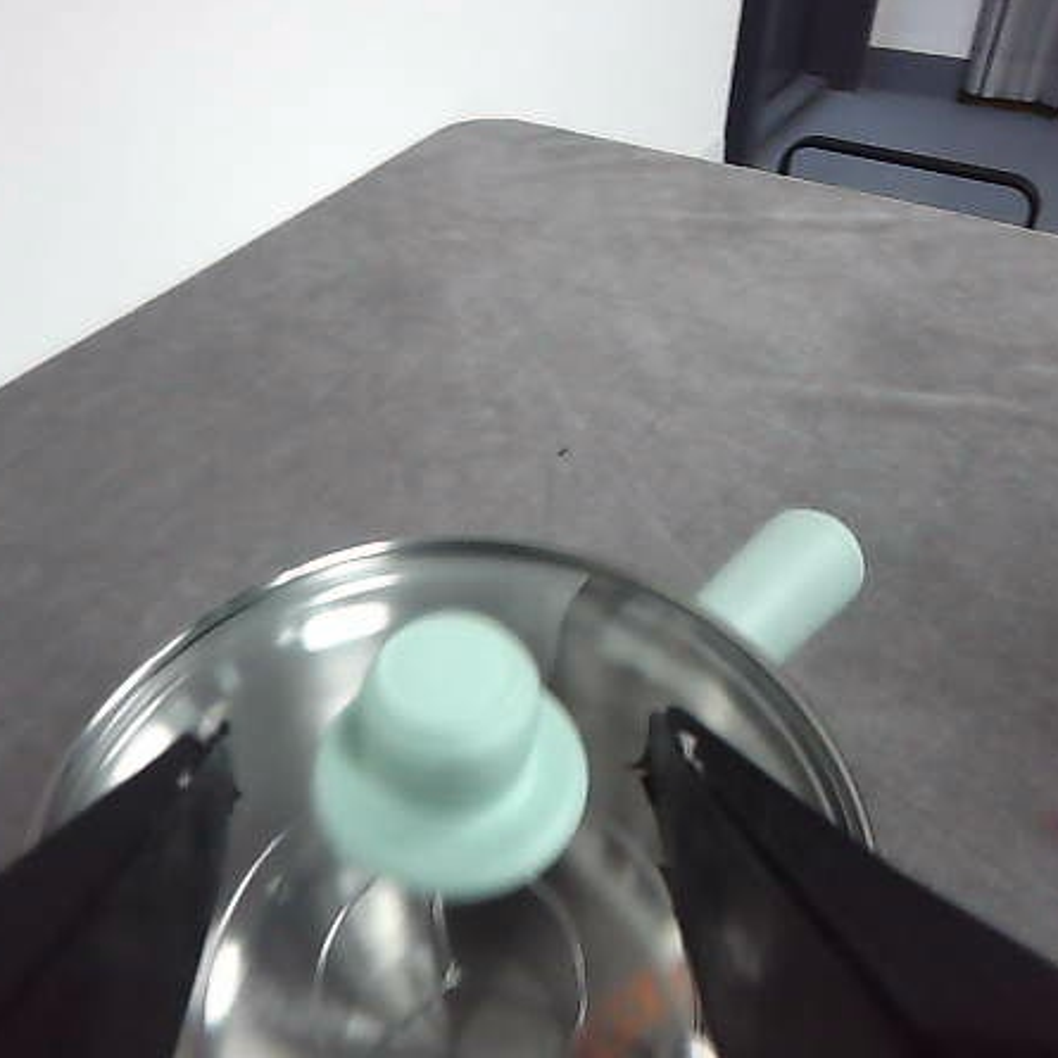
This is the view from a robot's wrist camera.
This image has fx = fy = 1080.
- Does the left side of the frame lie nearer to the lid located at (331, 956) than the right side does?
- Yes
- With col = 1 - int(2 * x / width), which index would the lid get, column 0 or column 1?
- Column 1
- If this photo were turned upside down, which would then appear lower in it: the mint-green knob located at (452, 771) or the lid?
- The mint-green knob
